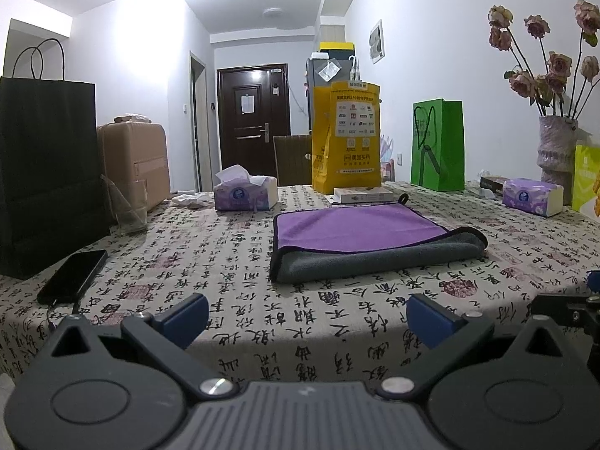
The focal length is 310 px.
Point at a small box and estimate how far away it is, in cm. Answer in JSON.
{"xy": [362, 195], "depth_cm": 71.6}
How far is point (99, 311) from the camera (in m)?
0.274
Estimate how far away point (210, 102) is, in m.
4.409
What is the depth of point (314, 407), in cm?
5.2
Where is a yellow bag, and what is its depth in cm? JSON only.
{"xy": [347, 143], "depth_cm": 79.0}
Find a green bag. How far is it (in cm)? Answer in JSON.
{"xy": [439, 147], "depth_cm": 80.5}
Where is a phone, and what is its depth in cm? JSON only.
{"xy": [73, 276], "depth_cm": 33.4}
